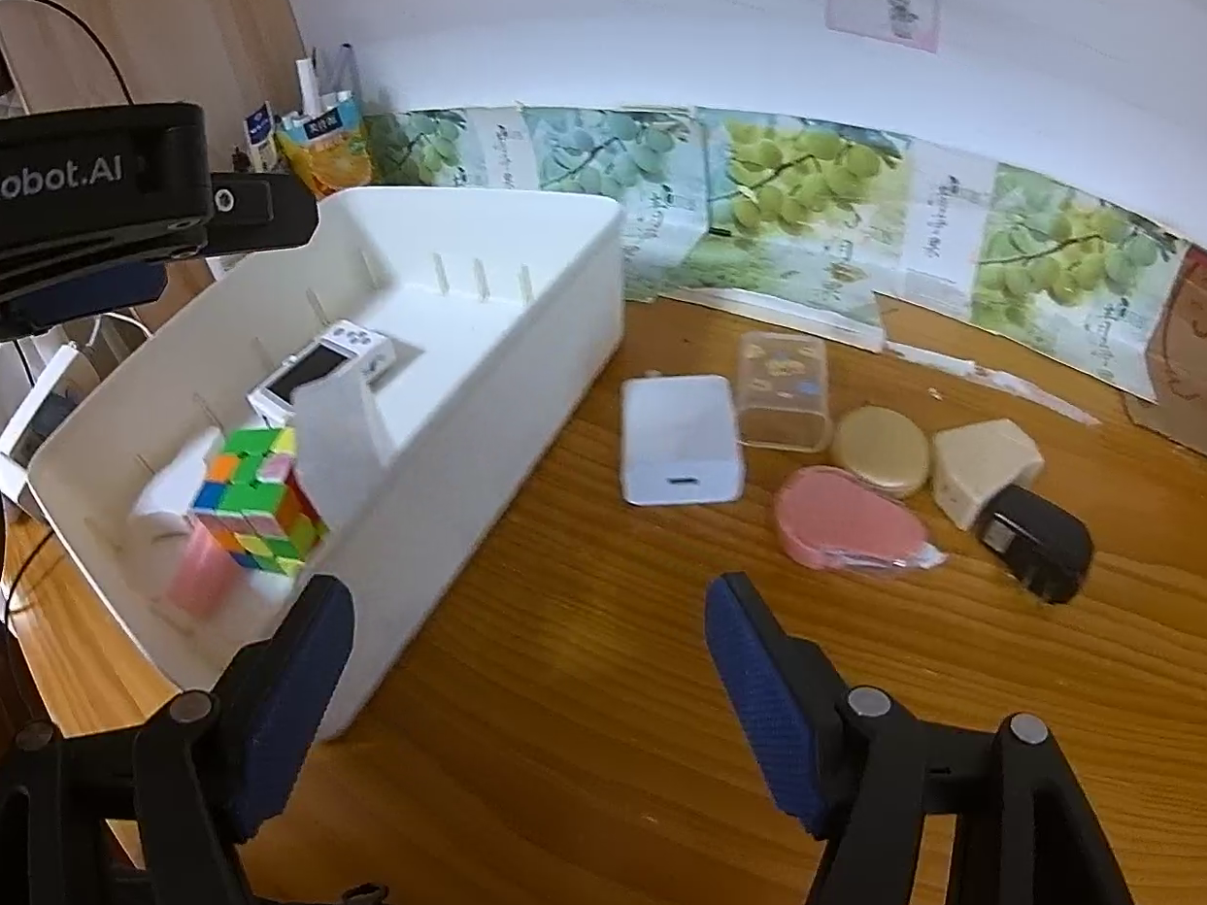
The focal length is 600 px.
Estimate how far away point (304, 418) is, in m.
0.232
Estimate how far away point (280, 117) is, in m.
0.485
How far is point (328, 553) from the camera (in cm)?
18.4
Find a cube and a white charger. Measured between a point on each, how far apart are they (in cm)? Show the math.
Cube: pixel (250, 503), depth ≈ 25.0 cm
White charger: pixel (681, 455), depth ≈ 25.9 cm
Offset in the image plane ≈ 19.5 cm
Depth offset = 25.9 − 25.0 = 0.9 cm
Straight-line distance = √(offset in the image plane² + depth offset²) = √(19.5² + 0.9²) = 19.5 cm
